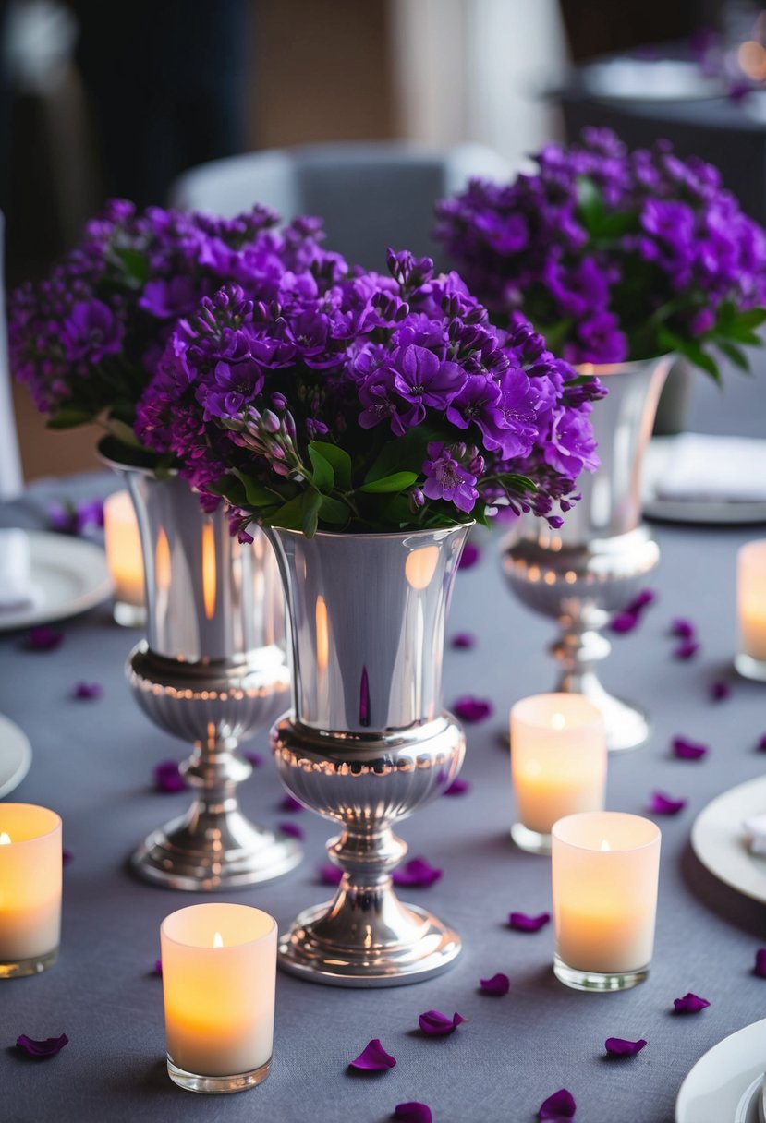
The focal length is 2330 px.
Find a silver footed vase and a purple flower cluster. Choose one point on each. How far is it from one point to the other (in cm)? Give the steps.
Silver footed vase: pixel (369, 738), depth ≈ 107.8 cm
Purple flower cluster: pixel (366, 401), depth ≈ 100.2 cm
Gap across the image ≈ 15.1 cm
Depth gap = 107.8 - 100.2 = 7.6 cm
Straight-line distance = √(gap across the image² + depth gap²) = √(15.1² + 7.6²) = 16.9 cm
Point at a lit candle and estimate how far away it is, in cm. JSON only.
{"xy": [218, 996], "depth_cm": 98.8}
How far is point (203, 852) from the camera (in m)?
1.20
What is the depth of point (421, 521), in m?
1.03
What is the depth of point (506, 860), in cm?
121.2
